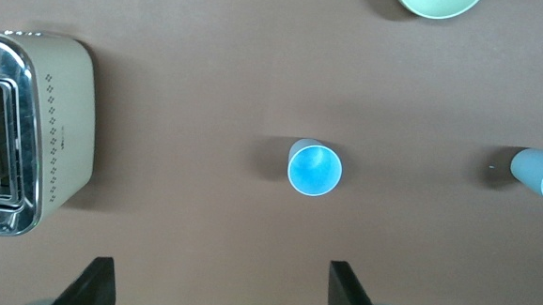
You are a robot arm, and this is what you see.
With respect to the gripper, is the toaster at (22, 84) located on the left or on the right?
left
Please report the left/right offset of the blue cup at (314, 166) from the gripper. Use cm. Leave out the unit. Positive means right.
+12.1
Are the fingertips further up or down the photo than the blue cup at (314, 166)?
down
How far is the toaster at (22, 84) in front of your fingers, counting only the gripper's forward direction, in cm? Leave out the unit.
25.1
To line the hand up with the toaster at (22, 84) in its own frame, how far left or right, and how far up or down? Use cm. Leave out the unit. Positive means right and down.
-24.1, -10.6
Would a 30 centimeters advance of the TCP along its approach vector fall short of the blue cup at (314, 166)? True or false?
true
